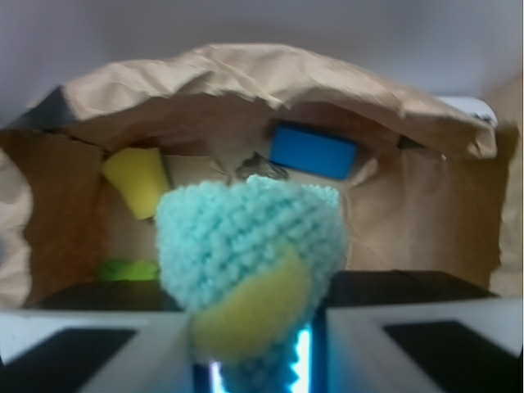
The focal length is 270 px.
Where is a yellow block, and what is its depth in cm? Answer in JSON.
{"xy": [135, 171], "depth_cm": 19.8}
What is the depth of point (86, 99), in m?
0.148
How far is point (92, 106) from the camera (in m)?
0.148
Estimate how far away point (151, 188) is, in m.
0.200
